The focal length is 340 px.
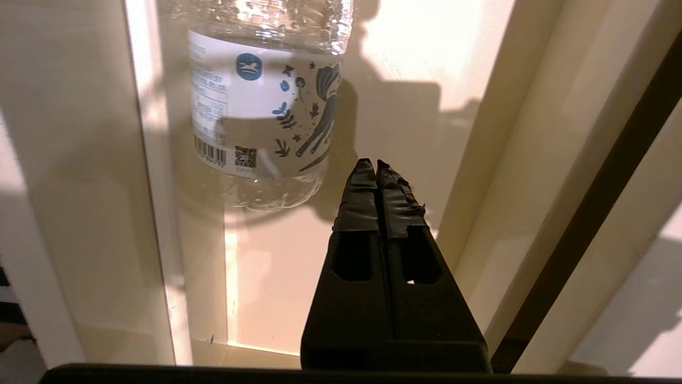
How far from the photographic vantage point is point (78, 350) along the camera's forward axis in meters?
0.15

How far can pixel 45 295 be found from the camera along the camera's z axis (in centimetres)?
13.0

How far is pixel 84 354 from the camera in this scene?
15.3 cm

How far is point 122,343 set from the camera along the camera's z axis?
18.1cm
